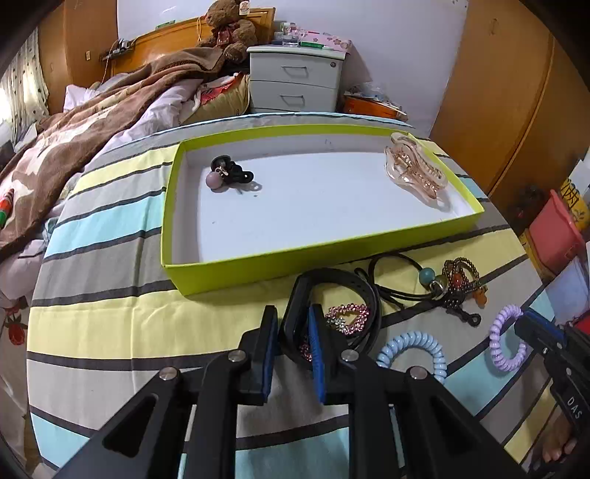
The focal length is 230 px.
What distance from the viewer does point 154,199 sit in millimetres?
181

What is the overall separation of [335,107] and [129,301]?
1019 millimetres

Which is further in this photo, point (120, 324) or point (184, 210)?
point (184, 210)

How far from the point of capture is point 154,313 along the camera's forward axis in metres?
0.124

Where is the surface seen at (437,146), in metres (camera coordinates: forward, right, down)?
(0.312, 0.261, -0.191)

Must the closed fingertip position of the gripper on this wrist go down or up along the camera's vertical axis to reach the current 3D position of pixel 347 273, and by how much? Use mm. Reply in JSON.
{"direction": "up", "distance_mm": 22}

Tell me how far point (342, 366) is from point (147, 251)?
6.13 inches

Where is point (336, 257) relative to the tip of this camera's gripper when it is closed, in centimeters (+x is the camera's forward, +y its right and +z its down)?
(1.3, 2.9, -3.2)

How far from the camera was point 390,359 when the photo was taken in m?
0.117

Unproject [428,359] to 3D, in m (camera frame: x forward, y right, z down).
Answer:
(0.119, 0.091, 0.070)

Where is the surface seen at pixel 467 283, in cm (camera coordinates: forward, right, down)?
(14.9, 14.9, 2.6)

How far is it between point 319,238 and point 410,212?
102 mm

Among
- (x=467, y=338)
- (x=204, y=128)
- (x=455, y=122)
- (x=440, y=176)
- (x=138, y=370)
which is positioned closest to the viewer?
(x=138, y=370)

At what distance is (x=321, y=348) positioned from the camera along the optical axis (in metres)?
0.082

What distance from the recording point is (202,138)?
0.191 meters

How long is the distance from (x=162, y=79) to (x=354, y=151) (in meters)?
0.804

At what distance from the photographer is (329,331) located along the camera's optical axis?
0.311 feet

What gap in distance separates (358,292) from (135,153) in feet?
1.040

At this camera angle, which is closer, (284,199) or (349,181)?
(284,199)

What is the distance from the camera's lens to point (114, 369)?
3.85 inches

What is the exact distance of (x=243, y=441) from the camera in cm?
8.8

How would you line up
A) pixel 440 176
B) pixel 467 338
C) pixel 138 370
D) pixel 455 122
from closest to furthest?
pixel 138 370
pixel 467 338
pixel 440 176
pixel 455 122

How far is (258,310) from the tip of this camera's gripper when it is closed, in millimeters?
20

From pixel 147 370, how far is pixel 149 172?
204 mm

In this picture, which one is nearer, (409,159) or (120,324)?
(120,324)

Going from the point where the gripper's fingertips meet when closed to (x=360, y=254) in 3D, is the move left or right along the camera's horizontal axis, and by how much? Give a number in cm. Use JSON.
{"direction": "right", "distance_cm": 4.7}

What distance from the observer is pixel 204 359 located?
0.113m
